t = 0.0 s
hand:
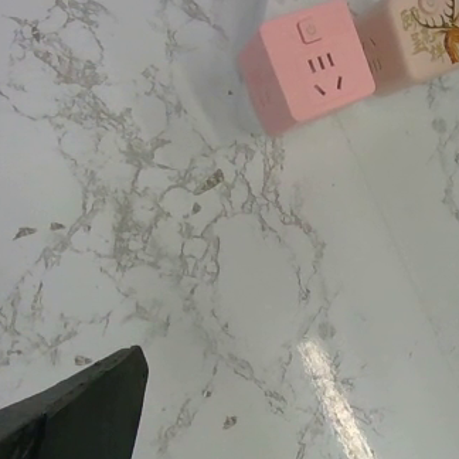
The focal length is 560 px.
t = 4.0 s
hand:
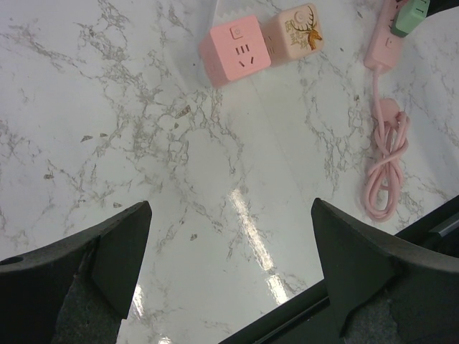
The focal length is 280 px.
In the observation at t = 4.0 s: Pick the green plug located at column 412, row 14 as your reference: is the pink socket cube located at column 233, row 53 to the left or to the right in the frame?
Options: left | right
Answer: left
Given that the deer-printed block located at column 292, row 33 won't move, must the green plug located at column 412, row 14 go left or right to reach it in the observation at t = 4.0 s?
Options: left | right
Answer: left
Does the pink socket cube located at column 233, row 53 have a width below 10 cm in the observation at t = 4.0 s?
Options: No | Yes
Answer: Yes
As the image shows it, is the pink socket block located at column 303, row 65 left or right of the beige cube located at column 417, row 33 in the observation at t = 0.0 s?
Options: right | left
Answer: left
